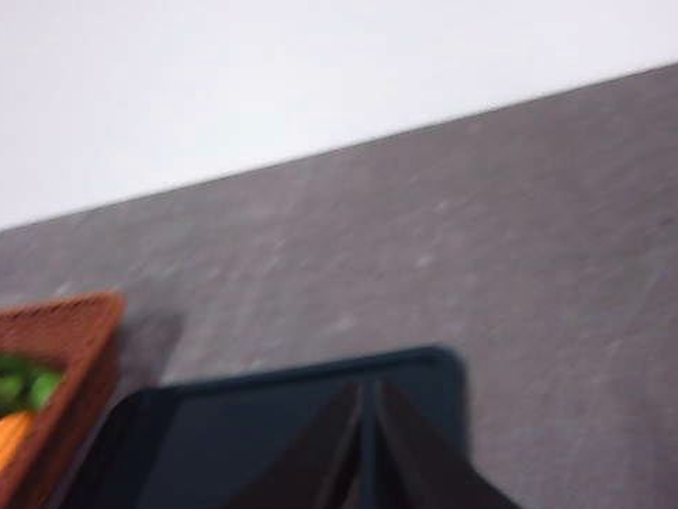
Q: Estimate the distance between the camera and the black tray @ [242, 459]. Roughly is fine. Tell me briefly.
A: Depth: 42 cm.
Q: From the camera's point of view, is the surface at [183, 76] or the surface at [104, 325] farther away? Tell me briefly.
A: Probably the surface at [183, 76].
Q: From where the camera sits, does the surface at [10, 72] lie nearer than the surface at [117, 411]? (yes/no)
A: No.
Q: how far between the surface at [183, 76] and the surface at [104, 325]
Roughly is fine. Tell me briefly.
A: Around 38 cm, point to point.
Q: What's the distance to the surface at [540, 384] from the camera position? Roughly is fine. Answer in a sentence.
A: I'd estimate 38 cm.
